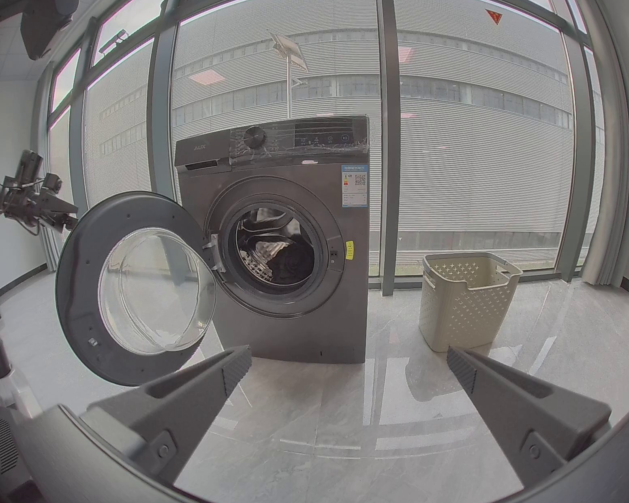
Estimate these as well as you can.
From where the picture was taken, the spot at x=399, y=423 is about 49.4 centimeters away.
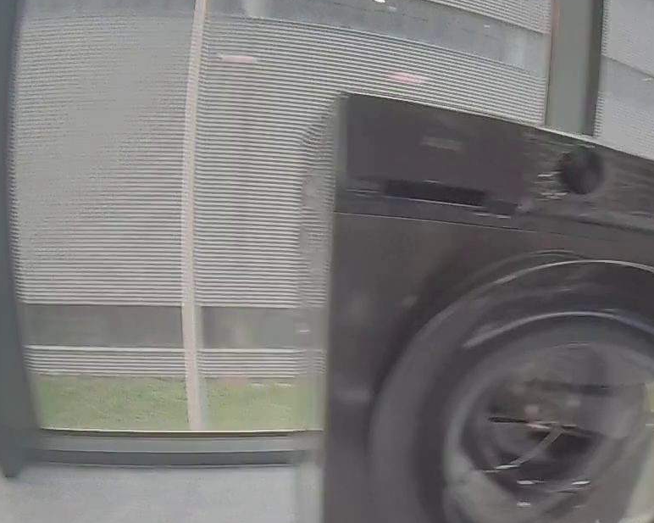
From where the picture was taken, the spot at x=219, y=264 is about 107.3 centimeters away.
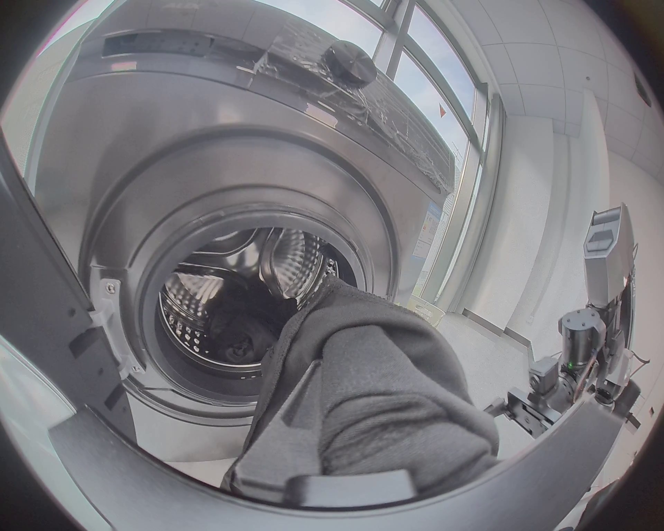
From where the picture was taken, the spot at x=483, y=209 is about 154.1 centimeters away.
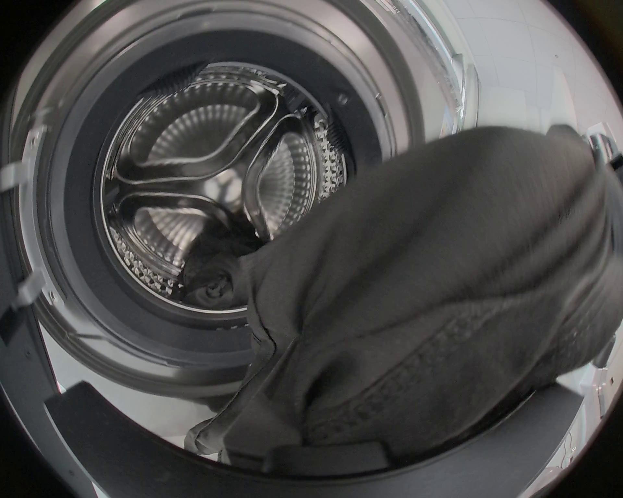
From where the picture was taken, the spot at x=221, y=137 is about 28.3 centimeters away.
